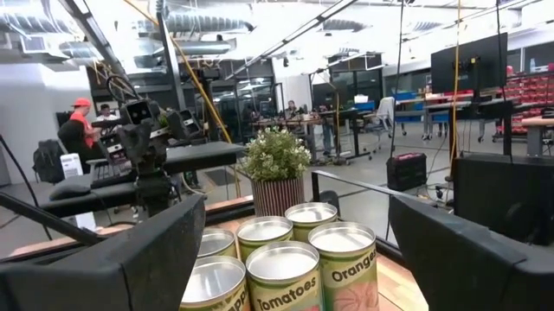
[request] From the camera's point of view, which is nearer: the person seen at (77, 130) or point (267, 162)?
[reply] The closer one is point (267, 162).
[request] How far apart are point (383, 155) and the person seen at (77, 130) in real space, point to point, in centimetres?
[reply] Just about 406.7 cm.
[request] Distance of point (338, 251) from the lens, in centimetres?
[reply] Roughly 25.4 cm from the viewpoint.
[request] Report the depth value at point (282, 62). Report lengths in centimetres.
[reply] Looks like 501.9 cm.
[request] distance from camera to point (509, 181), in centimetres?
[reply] Point (509, 181) sits about 184.4 cm away.
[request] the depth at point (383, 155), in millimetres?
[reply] Approximately 4396 mm.
